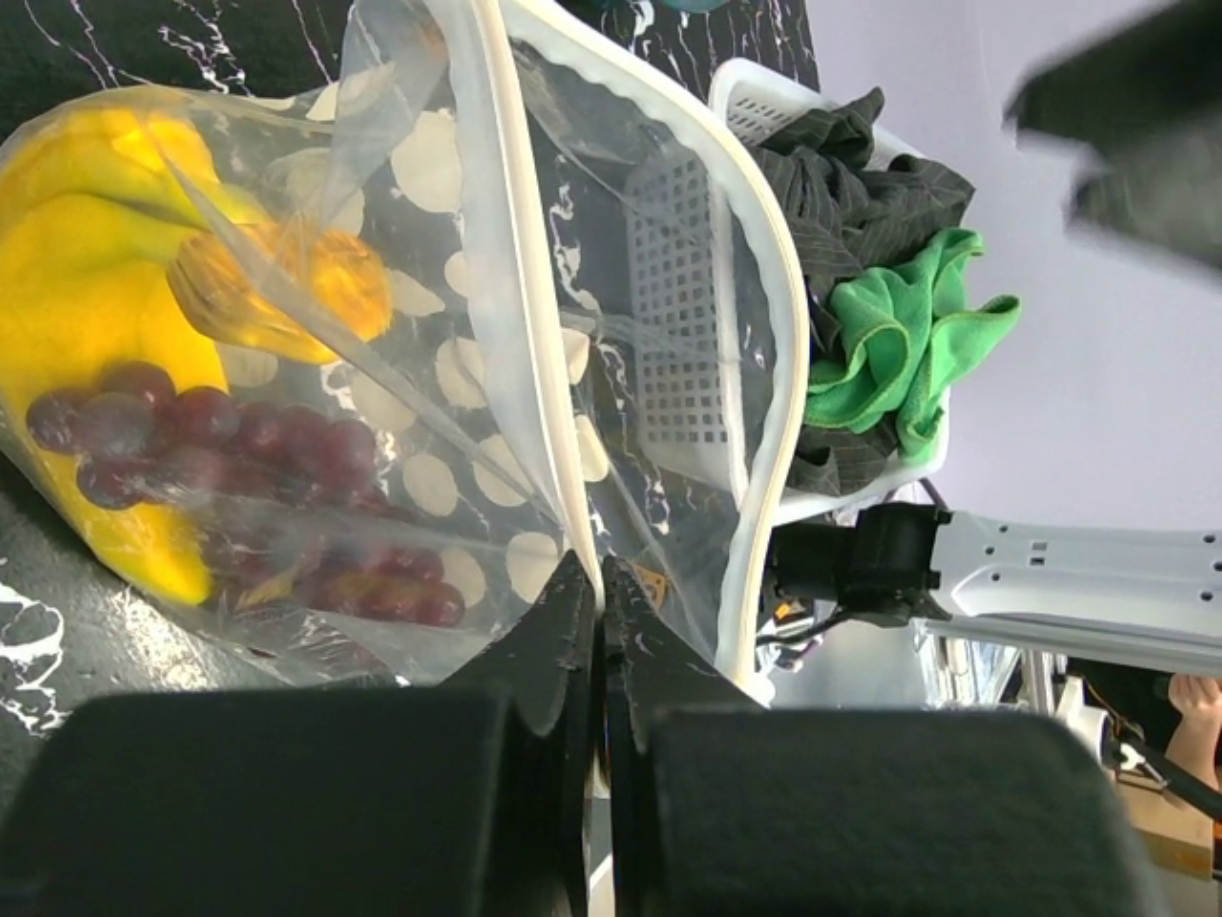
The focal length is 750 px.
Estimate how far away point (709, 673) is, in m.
0.086
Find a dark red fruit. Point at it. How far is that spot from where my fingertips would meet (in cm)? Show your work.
Where the fingertips would meet: pixel (604, 562), depth ≈ 14.9 cm
Dark red fruit: pixel (52, 415), depth ≈ 24.3 cm
Ahead = object depth − fingertip depth = 24.3 − 14.9 = 9.4 cm
Right of the fingertips ≈ -18.4 cm
Down from the fingertips ≈ -3.6 cm
Total distance = √(ahead² + right² + down²) = √(9.4² + (-18.4)² + (-3.6)²) = 21.0 cm
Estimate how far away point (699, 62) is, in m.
0.561
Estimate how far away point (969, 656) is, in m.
1.048
